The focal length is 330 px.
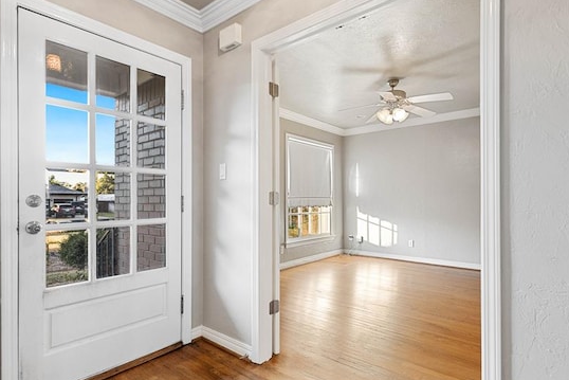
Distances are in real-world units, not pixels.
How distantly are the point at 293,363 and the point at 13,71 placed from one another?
2272mm

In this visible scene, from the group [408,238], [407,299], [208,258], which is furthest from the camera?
[408,238]

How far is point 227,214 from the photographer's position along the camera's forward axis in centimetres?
232

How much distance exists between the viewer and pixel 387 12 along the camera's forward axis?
99.1 inches

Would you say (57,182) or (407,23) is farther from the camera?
(407,23)

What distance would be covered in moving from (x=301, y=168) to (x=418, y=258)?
254 centimetres

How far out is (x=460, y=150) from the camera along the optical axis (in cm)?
516

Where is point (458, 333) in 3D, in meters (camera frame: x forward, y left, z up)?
(2.55, -1.40, -1.15)

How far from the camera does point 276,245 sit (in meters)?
2.21

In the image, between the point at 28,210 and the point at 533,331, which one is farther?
the point at 28,210

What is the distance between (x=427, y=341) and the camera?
7.93ft

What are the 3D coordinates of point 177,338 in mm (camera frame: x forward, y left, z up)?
(2303, 768, -1064)

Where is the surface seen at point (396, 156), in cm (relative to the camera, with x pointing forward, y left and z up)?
(586, -201, 60)

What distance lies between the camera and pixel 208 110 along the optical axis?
2493 millimetres

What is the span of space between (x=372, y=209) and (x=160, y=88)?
4746 millimetres

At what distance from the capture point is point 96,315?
6.33ft

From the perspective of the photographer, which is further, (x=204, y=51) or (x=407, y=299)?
(x=407, y=299)

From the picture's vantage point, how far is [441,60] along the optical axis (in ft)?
11.0

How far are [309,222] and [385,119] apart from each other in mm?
2517

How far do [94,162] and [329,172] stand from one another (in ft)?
15.5

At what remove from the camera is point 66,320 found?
5.96ft

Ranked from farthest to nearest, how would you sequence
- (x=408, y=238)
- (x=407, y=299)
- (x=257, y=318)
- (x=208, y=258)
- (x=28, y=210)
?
(x=408, y=238)
(x=407, y=299)
(x=208, y=258)
(x=257, y=318)
(x=28, y=210)

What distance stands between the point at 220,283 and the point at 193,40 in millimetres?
1824
